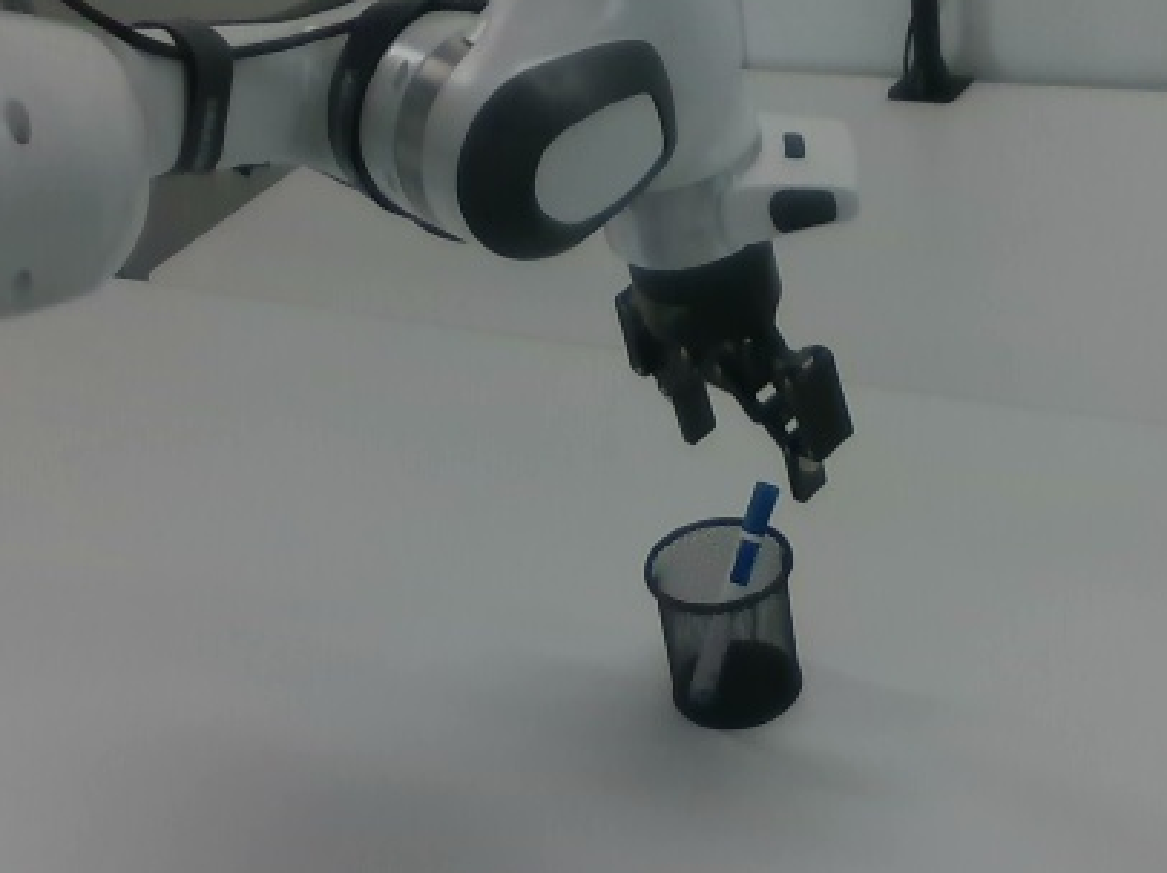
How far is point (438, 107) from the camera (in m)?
0.735
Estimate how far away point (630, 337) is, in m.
0.978
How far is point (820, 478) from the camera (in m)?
0.951
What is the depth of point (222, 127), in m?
0.759
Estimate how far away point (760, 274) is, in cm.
87.8
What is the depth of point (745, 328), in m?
0.885
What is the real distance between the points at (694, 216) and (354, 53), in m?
0.173
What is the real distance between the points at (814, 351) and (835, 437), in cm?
5.2
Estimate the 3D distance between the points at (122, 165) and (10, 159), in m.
0.043
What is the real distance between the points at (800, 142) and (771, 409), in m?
0.147
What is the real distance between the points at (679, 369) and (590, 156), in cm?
22.2
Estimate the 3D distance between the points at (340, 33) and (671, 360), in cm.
26.1
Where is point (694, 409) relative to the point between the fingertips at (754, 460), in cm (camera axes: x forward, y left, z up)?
1.1, 3.4, 3.0
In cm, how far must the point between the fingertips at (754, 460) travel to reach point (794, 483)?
4.9
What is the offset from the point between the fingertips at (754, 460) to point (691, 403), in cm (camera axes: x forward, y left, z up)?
0.8, 3.6, 3.3
